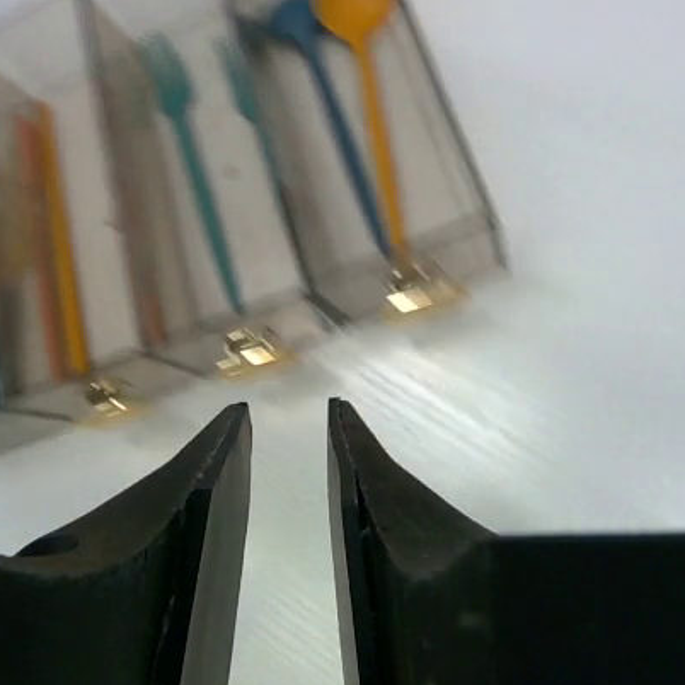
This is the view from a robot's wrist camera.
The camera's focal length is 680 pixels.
To line the gripper up with the orange spoon at pixel (355,0), it needs to move 0.029m to the right.
The orange spoon at pixel (355,0) appears at a camera distance of 0.348m.
